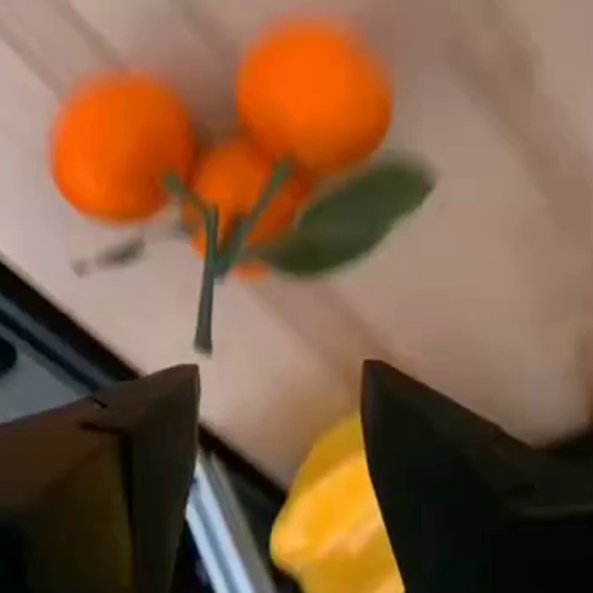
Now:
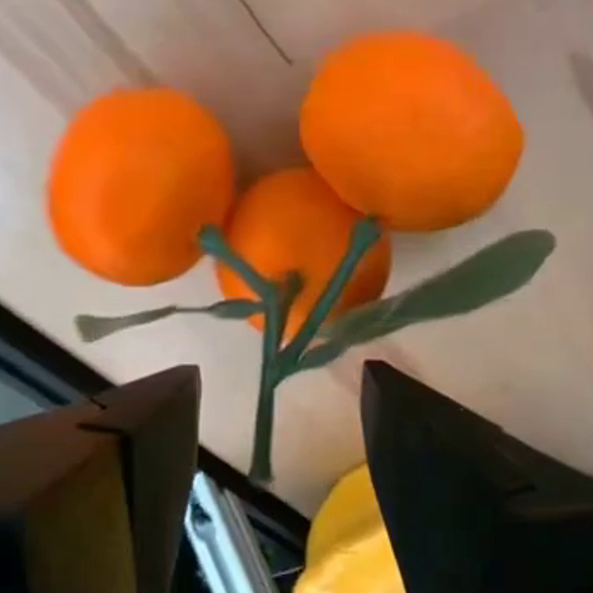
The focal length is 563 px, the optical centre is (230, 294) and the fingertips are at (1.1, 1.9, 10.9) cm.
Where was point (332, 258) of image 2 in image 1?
[259, 188]
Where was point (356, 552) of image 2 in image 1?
[326, 489]
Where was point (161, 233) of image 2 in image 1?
[135, 181]
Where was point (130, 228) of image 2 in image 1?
[113, 179]
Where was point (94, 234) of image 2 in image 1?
[86, 185]
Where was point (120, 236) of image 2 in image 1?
[105, 185]
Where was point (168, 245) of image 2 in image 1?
[141, 189]
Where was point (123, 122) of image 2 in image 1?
[106, 101]
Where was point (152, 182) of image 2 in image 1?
[128, 143]
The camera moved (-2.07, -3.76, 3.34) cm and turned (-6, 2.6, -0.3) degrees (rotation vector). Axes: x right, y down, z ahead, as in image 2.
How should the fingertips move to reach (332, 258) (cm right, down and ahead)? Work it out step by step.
In image 1: (259, 188)
Lens distortion: small
With the camera's turn undone = (259, 188) rotated by (6, -2.6, 0.3) degrees = (235, 126)
Parallax in y = 126 - 258 = -132 px
Pixels from centre = 126 - 294 = -168 px
Depth = (focal length · move down - pixels from centre · move ahead) / parallax = (563 · (-3.76) - (-168) · 3.34) / (-132) = (-2116.88 - (-561.12)) / (-132) = -1555.76 / (-132) = 11.8 cm
Right of the camera = (x - centre x) · depth / focal length = (332 - 230) · 11.8 / 563 = 2.1 cm
Down from the camera = (y - centre y) · depth / focal length = (258 - 294) · 11.8 / 563 = -0.8 cm
From the fingertips = (right, down, depth) - fingertips = (2.1, -0.8, 11.8) - (1.1, 1.9, 10.9) = (1.0, -2.7, 0.9) cm
Between the fingers? no
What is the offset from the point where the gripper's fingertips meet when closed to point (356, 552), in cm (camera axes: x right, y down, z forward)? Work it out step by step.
In image 1: (326, 489)
Lens distortion: small
With the camera's turn undone = (326, 489) rotated by (6, -2.6, 0.3) degrees = (297, 424)
Parallax in y = 424 - 552 = -128 px
Pixels from centre = 424 - 294 = 130 px
Depth = (focal length · move down - pixels from centre · move ahead) / parallax = (563 · (-3.76) - 130 · 3.34) / (-128) = (-2116.88 - 434.2) / (-128) = -2551.08 / (-128) = 19.9 cm
Right of the camera = (x - centre x) · depth / focal length = (356 - 230) · 19.9 / 563 = 4.5 cm
Down from the camera = (y - centre y) · depth / focal length = (552 - 294) · 19.9 / 563 = 9.1 cm
From the fingertips = (right, down, depth) - fingertips = (4.5, 9.1, 19.9) - (1.1, 1.9, 10.9) = (3.4, 7.2, 9.0) cm
Between the fingers? no
